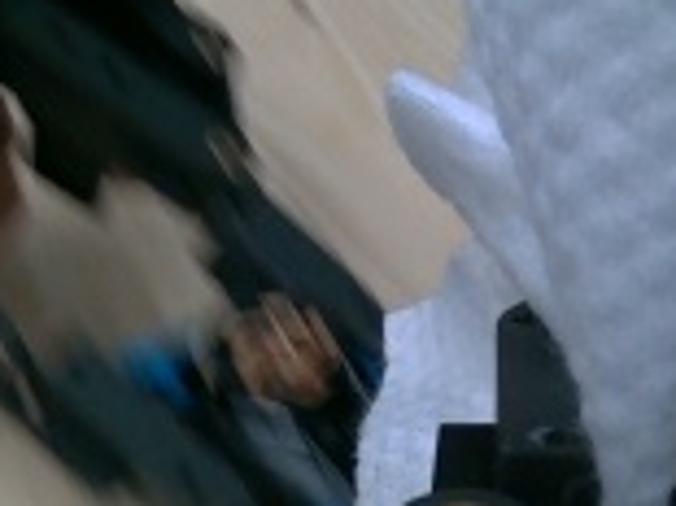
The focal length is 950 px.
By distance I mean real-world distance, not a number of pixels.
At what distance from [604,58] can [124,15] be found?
4.89 inches

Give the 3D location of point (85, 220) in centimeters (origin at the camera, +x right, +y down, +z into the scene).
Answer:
(-7.0, -0.9, 28.6)

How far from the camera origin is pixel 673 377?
7.3 cm

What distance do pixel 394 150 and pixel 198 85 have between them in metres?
0.116

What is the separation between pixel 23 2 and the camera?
17.8cm

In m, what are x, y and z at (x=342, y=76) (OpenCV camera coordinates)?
(0.003, -0.057, 0.316)

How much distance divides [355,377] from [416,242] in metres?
0.102

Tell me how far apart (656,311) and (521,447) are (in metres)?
0.015

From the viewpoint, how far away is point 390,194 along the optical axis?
274mm

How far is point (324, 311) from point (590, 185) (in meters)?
0.094

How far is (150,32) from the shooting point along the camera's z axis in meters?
0.178

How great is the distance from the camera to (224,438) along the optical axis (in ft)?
0.524

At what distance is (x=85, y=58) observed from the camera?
17.3 cm

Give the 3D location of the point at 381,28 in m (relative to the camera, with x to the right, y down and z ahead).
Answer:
(0.016, -0.077, 0.331)

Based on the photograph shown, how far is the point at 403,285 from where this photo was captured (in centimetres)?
25.0

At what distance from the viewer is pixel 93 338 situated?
0.832ft

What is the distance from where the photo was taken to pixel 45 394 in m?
0.146
